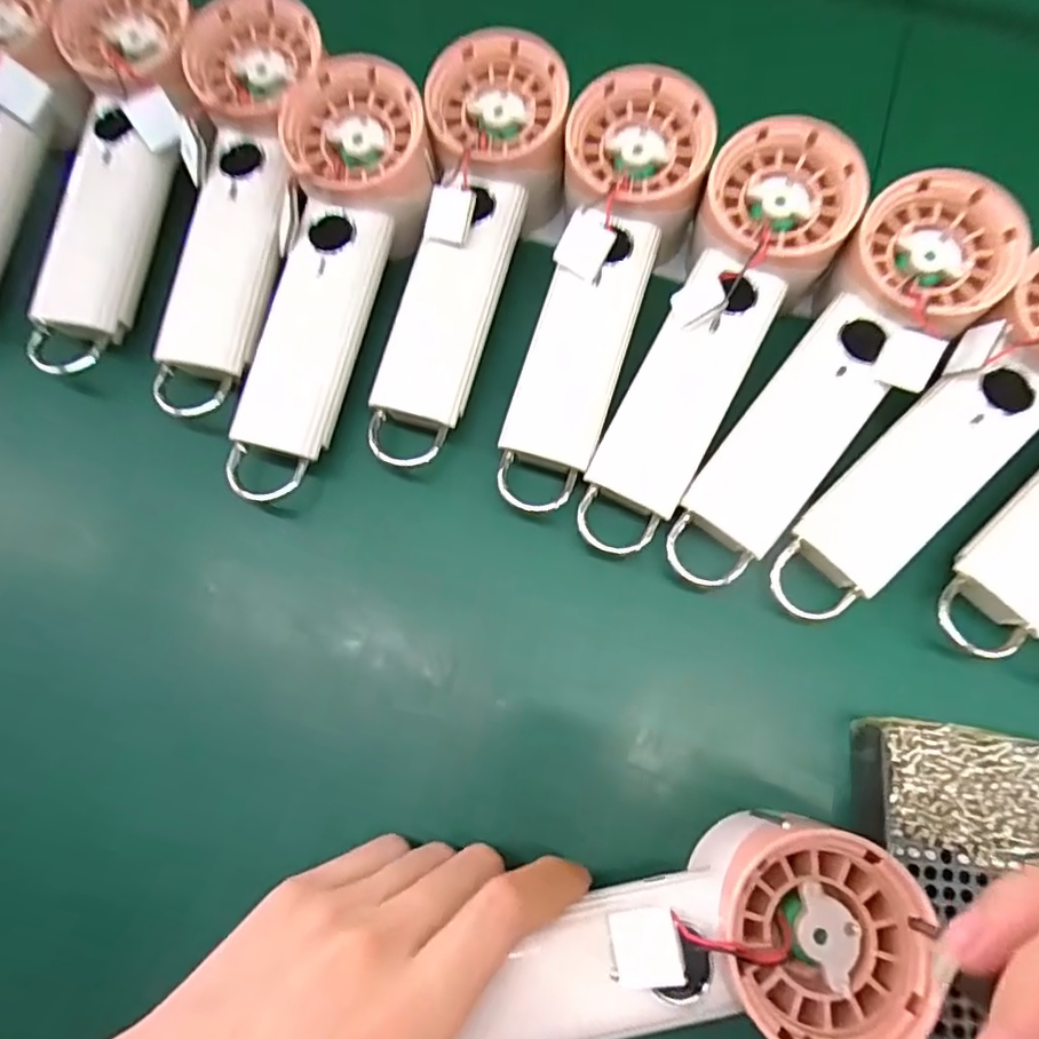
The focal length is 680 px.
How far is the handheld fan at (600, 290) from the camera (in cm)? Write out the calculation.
Edge pixels: (654, 64), (558, 509)
Actual span ≈ 20.1 cm
Apparent span = sqrt((654 - 558)^2 + (509 - 64)^2) = 455 px
Depth = focal length * actual span / apparent span = 680 * 20.1 / 455 = 30.0 cm
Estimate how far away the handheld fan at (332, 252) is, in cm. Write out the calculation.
Edge pixels: (358, 53), (287, 497)
Actual span ≈ 20.3 cm
Apparent span = sqrt((358 - 287)^2 + (497 - 53)^2) = 450 px
Depth = focal length * actual span / apparent span = 680 * 20.3 / 450 = 30.7 cm
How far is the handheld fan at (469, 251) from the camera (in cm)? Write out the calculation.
Edge pixels: (503, 28), (424, 465)
Actual span ≈ 20.3 cm
Apparent span = sqrt((503 - 424)^2 + (465 - 28)^2) = 444 px
Depth = focal length * actual span / apparent span = 680 * 20.3 / 444 = 31.1 cm
